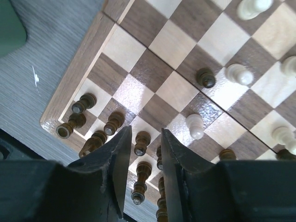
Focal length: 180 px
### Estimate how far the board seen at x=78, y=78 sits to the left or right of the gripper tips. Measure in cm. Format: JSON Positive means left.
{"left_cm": 6.5}

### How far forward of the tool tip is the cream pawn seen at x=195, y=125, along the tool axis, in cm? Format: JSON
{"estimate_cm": 1.0}

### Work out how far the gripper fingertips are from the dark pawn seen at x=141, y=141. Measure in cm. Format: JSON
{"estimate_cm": 3.2}

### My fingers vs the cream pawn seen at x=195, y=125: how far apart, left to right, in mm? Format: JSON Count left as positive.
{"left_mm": -43}

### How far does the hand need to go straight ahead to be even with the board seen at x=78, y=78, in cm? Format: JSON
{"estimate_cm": 5.4}

